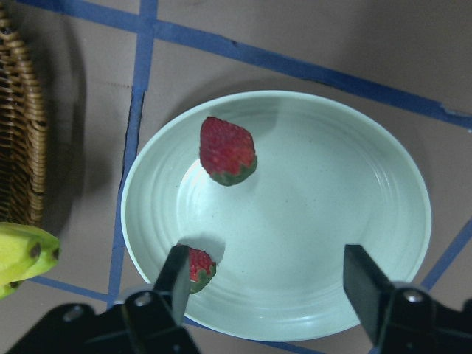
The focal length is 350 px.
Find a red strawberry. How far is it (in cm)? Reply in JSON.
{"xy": [228, 158], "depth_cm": 18.9}
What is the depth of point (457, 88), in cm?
19.2
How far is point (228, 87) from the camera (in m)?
0.20
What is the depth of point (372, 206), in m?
0.22
